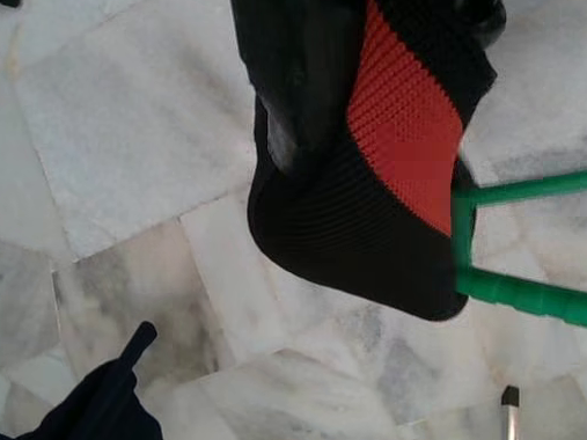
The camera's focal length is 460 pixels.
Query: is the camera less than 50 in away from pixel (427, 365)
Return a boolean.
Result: true
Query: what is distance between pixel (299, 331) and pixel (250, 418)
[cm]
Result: ~22.7 cm
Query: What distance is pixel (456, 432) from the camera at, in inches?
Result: ~33.0 in
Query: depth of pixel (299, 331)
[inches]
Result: ~32.6 in
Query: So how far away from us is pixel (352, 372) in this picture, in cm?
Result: ~83.6 cm
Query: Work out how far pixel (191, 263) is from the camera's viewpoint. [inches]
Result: ~32.6 in
